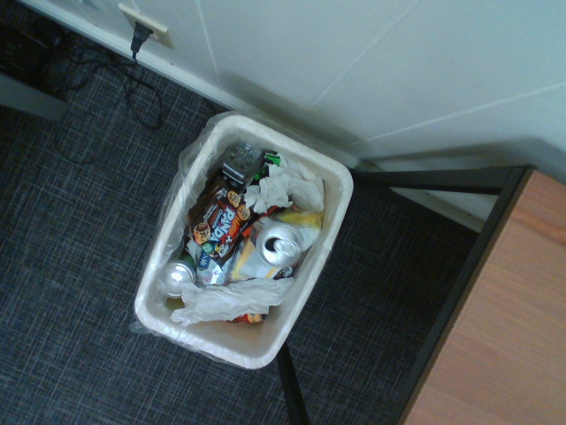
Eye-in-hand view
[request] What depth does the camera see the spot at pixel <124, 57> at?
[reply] 102.6 cm
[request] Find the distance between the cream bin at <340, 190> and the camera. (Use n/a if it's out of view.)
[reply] 82.4 cm
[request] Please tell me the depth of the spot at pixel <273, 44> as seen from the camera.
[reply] 55.4 cm
